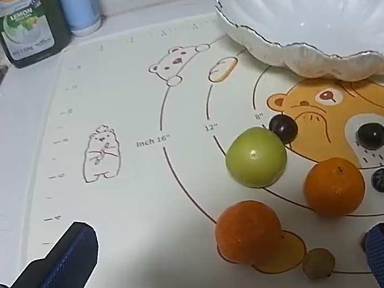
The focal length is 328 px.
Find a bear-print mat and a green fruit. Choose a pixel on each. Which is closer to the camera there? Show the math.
Bear-print mat: at (140, 196), depth: about 27.2 cm
Green fruit: at (255, 156), depth: about 24.5 cm
Depths: 24.5 < 27.2
Answer: green fruit
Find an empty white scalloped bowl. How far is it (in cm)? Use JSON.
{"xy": [321, 20], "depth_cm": 46.4}
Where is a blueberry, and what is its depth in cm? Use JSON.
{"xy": [383, 179], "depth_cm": 25.1}
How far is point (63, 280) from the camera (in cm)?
7.9
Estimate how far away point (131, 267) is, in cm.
22.6
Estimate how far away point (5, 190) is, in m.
0.279
